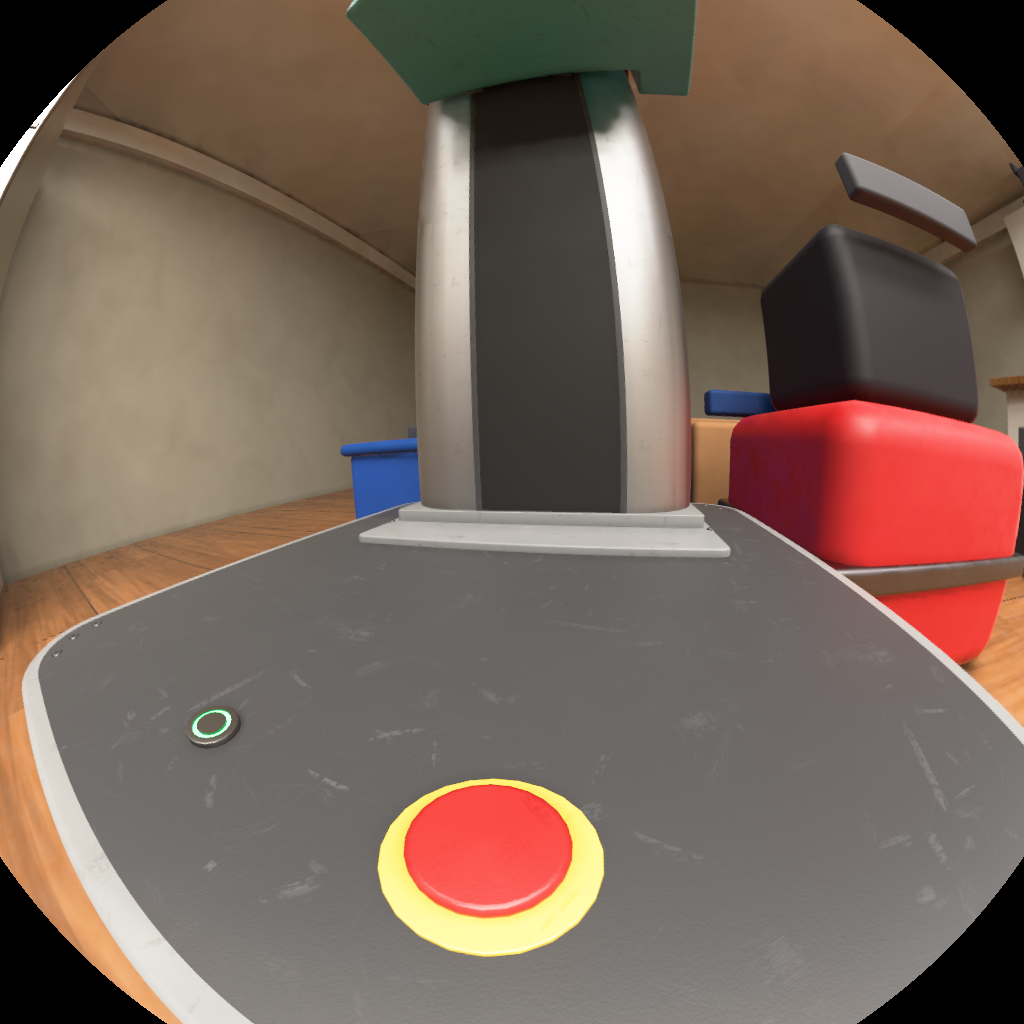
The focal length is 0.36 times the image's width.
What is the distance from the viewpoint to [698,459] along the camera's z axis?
106.4 cm

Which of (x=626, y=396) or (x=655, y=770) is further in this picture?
(x=626, y=396)

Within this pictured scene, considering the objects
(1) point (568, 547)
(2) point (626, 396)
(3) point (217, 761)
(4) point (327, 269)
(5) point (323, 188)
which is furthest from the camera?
(4) point (327, 269)

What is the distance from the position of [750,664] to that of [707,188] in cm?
383.8

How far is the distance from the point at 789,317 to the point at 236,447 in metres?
2.966

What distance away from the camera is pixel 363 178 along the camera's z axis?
1.995 metres

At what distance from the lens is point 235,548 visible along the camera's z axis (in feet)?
4.236

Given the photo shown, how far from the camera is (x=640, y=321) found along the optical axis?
0.282 meters

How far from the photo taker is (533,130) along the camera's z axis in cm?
25.5

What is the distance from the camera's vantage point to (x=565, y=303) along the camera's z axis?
11.60 inches

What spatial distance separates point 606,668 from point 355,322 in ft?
13.382

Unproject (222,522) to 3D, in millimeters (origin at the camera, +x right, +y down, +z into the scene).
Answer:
(-1863, 68, 1891)

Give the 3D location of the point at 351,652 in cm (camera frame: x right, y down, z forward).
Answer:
(-6.8, 5.9, 14.0)

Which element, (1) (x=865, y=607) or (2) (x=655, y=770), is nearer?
(2) (x=655, y=770)

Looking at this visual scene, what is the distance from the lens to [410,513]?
372mm

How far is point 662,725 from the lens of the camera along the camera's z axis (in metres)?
0.093

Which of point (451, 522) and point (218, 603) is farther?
point (451, 522)

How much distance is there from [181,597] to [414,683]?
0.196 m

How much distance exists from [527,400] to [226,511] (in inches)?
104.46

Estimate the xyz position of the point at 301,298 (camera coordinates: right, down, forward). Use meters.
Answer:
(-1.830, -1.856, 2.503)

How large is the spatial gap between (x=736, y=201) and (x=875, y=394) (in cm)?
359.3

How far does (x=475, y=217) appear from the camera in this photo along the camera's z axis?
0.296 meters

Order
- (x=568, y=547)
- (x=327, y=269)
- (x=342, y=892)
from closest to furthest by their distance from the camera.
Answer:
1. (x=342, y=892)
2. (x=568, y=547)
3. (x=327, y=269)
